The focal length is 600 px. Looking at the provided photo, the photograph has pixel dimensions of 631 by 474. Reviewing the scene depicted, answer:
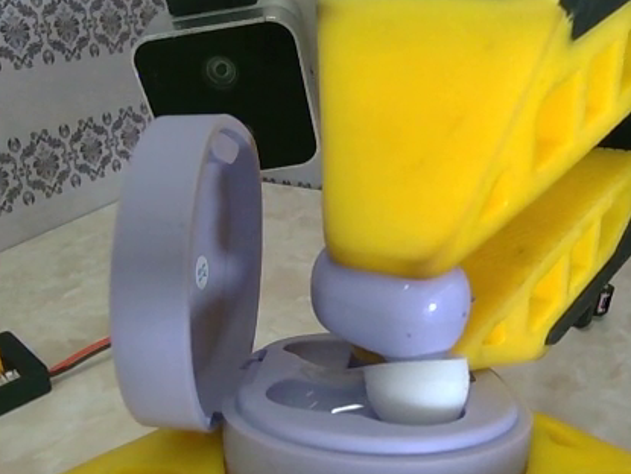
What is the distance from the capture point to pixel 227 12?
0.151 meters

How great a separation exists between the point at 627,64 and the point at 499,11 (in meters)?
0.033

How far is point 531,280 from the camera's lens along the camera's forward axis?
0.085 m

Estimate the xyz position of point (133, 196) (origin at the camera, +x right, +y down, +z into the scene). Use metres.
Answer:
(-0.019, -0.004, 0.063)

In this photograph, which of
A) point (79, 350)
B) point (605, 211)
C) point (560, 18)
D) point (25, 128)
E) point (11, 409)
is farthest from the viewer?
point (25, 128)

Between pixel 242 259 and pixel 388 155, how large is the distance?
4.0 cm

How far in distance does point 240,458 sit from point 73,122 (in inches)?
26.33

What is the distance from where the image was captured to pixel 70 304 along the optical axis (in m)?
0.513

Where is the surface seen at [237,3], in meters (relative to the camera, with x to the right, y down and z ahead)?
(-0.019, -0.059, 0.152)

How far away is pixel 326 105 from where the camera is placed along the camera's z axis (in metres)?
0.076

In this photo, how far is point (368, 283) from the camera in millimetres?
71

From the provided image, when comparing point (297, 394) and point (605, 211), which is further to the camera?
point (605, 211)

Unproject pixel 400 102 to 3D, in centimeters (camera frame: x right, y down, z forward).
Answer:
(1.0, -1.6, 7.1)

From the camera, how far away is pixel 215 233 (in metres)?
0.093

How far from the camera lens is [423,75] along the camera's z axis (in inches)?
2.75

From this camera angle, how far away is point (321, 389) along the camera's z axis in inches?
3.02

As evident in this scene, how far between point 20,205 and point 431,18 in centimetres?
63.9

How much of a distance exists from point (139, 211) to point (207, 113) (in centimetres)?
10.3

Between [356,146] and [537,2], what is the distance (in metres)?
0.027

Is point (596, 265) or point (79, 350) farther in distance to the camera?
point (79, 350)

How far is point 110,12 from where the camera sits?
683mm

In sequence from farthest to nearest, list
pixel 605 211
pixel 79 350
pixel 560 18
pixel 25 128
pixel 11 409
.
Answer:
pixel 25 128 > pixel 79 350 > pixel 11 409 > pixel 605 211 > pixel 560 18

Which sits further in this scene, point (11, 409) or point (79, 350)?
point (79, 350)
